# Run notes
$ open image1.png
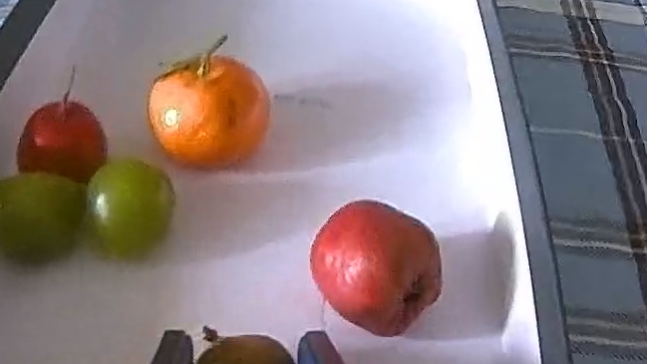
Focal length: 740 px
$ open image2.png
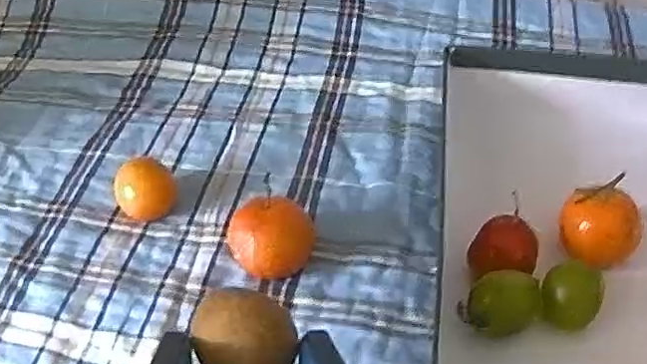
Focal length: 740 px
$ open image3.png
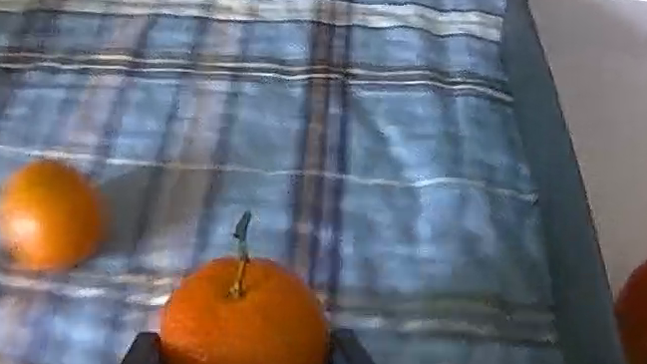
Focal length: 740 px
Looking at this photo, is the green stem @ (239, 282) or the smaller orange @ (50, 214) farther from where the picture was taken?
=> the smaller orange
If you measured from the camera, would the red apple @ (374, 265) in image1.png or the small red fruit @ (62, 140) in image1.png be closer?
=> the red apple
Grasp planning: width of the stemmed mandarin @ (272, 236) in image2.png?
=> 0.04 m
